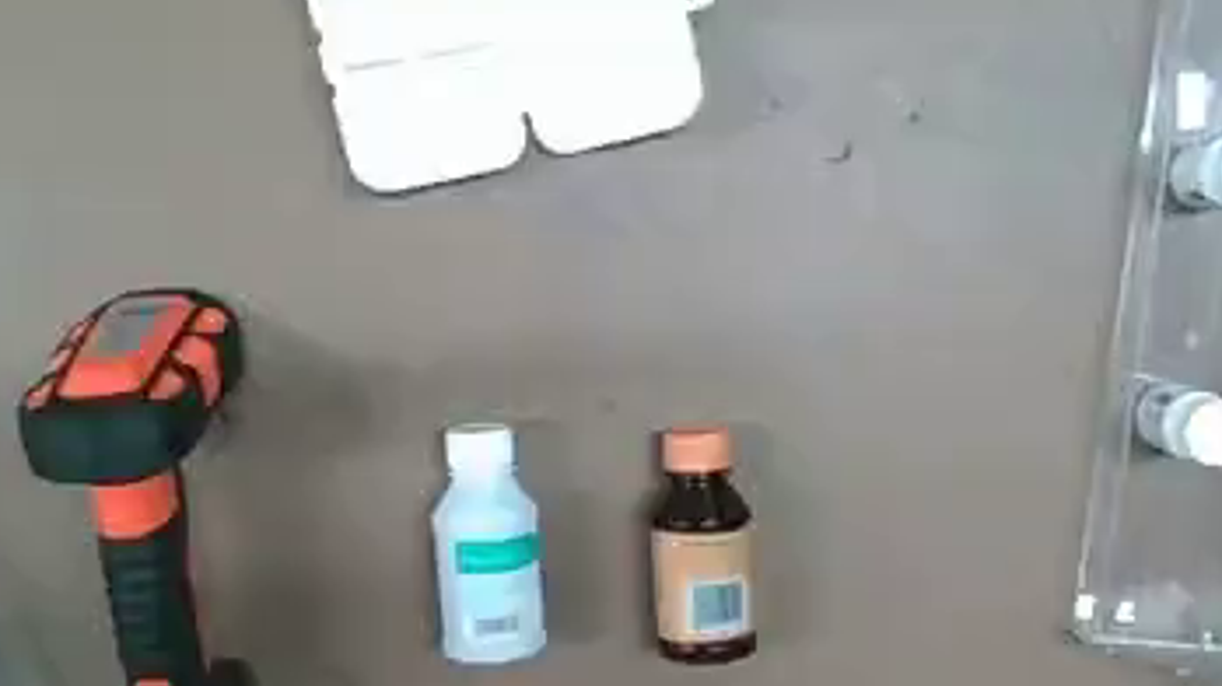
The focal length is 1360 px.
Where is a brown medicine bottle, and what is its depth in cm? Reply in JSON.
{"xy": [698, 544], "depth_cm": 57.5}
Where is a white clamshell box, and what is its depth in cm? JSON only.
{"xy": [505, 22], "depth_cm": 55.6}
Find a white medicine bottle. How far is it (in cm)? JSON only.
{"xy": [481, 544], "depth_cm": 57.1}
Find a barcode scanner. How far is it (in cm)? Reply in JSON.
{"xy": [138, 516], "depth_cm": 51.4}
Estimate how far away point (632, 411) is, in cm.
60.4
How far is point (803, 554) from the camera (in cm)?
61.7
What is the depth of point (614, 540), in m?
0.614
